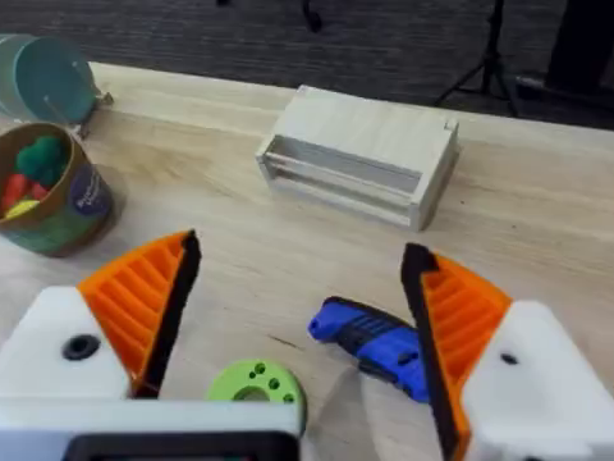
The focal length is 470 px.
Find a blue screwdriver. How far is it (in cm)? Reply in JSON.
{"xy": [369, 345], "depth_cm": 38.8}
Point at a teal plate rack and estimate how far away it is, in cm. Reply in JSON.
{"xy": [28, 77], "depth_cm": 59.6}
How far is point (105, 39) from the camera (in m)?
2.428
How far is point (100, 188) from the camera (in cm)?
54.5
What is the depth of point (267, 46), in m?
2.096
